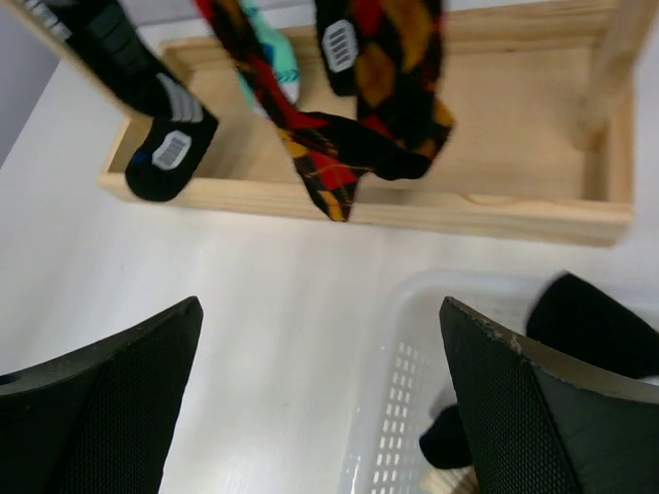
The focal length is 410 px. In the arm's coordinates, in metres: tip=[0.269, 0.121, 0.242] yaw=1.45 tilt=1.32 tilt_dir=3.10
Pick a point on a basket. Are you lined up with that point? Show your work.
Basket: pixel (406, 373)
Spot straight below the gripper: (382, 362)
Error right in the image ~ 0.012 m
Error up in the image ~ -0.004 m
Image right, in the arm's axes = (cos(yaw), sin(yaw)) = (cos(1.45), sin(1.45)) = (0.121, 0.993)
Image up, in the arm's axes = (-sin(yaw), cos(yaw)) = (-0.993, 0.121)
Move = error right * image right + error up * image up = 0.012 * (0.121, 0.993) + (-0.004) * (-0.993, 0.121) = (0.005, 0.011) m
Goal = tip + move = (0.269, 0.121) + (0.005, 0.011) = (0.274, 0.132) m
Length of the move = sqrt(0.005**2 + 0.011**2) = 0.012 m
Lined up (within 0.02 m)? 0.012 < 0.02, so yes
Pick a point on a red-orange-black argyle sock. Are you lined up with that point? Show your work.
Red-orange-black argyle sock: pixel (399, 31)
Spot straight below the gripper: (382, 362)
Error right in the image ~ 0.040 m
Error up in the image ~ 0.123 m
Image right, in the arm's axes = (cos(yaw), sin(yaw)) = (cos(1.45), sin(1.45)) = (0.121, 0.993)
Image up, in the arm's axes = (-sin(yaw), cos(yaw)) = (-0.993, 0.121)
Move = error right * image right + error up * image up = 0.040 * (0.121, 0.993) + 0.123 * (-0.993, 0.121) = (-0.117, 0.055) m
Goal = tip + move = (0.269, 0.121) + (-0.117, 0.055) = (0.152, 0.176) m
Length of the move = sqrt((-0.117)**2 + 0.055**2) = 0.129 m
Lined up (within 0.02 m)? 0.129 >= 0.02, so no
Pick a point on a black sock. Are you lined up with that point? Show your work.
Black sock: pixel (335, 30)
Spot straight below the gripper: (382, 362)
Error right in the image ~ -0.038 m
Error up in the image ~ 0.369 m
Image right, in the arm's axes = (cos(yaw), sin(yaw)) = (cos(1.45), sin(1.45)) = (0.121, 0.993)
Image up, in the arm's axes = (-sin(yaw), cos(yaw)) = (-0.993, 0.121)
Move = error right * image right + error up * image up = -0.038 * (0.121, 0.993) + 0.369 * (-0.993, 0.121) = (-0.371, 0.007) m
Goal = tip + move = (0.269, 0.121) + (-0.371, 0.007) = (-0.102, 0.128) m
Length of the move = sqrt((-0.371)**2 + 0.007**2) = 0.371 m
Lined up (within 0.02 m)? 0.371 >= 0.02, so no
